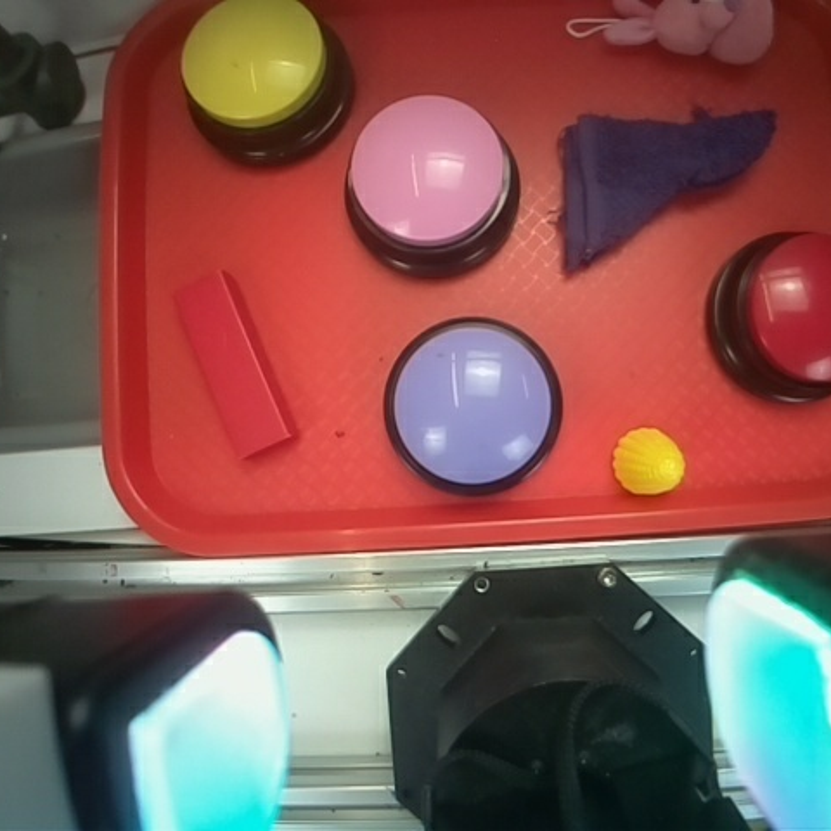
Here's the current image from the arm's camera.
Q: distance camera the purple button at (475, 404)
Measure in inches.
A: 10.3 in
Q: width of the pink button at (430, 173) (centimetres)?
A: 7.6 cm
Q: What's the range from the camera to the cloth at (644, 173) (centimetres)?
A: 28.1 cm
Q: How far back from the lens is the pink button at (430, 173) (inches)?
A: 10.5 in
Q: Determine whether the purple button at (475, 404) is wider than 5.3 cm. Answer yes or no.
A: yes
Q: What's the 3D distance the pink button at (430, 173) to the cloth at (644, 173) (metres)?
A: 0.106 m
